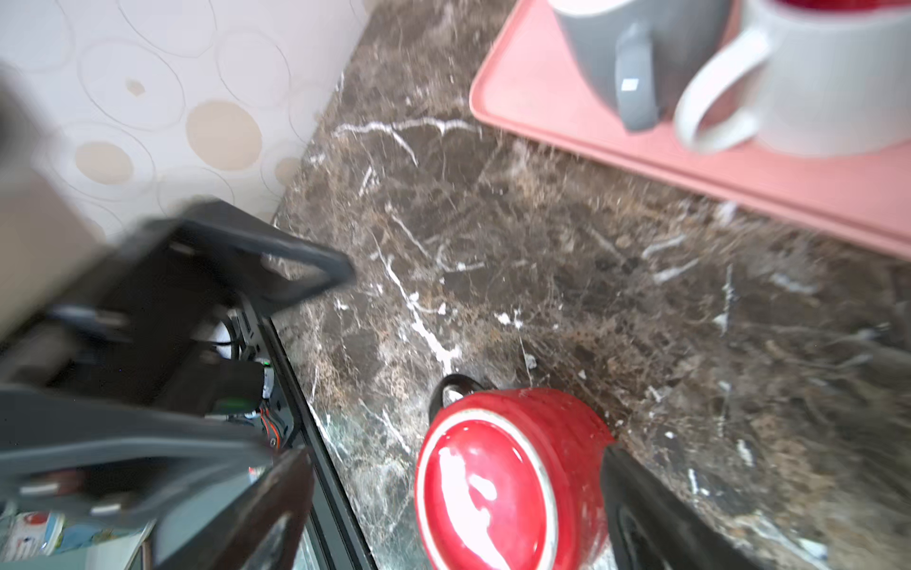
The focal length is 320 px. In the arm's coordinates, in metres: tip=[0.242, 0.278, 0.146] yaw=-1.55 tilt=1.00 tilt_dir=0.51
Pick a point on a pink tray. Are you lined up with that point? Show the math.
Pink tray: at (748, 176)
Spot straight below the gripper: (519, 449)
Gap right in the picture ~ 0.111 m
Gap up in the picture ~ 0.125 m
Picture right, in the arm's axes = (cos(yaw), sin(yaw)) = (cos(-1.55), sin(-1.55)) = (0.021, -1.000)
Picture up, in the arm's axes = (-sin(yaw), cos(yaw)) = (1.000, 0.021)
Move = gap right * picture right + gap up * picture up = 0.111 * (0.021, -1.000) + 0.125 * (1.000, 0.021) = (0.127, -0.108) m
Target = tip + move = (0.242, 0.278) + (0.127, -0.108) = (0.369, 0.170) m
Length of the move = sqrt(0.127**2 + (-0.108)**2) = 0.167 m
Lined up (within 0.02 m)? 0.167 >= 0.02, so no
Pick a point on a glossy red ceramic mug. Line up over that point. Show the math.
Glossy red ceramic mug: at (507, 488)
Spot straight below the gripper: (519, 449)
Gap right in the picture ~ -0.007 m
Gap up in the picture ~ -0.014 m
Picture right, in the arm's axes = (cos(yaw), sin(yaw)) = (cos(-1.55), sin(-1.55)) = (0.021, -1.000)
Picture up, in the arm's axes = (-sin(yaw), cos(yaw)) = (1.000, 0.021)
Move = gap right * picture right + gap up * picture up = -0.007 * (0.021, -1.000) + (-0.014) * (1.000, 0.021) = (-0.014, 0.007) m
Target = tip + move = (0.242, 0.278) + (-0.014, 0.007) = (0.228, 0.285) m
Length of the move = sqrt((-0.014)**2 + 0.007**2) = 0.016 m
Lined up before the move (within 0.02 m)? 0.016 < 0.02, so yes
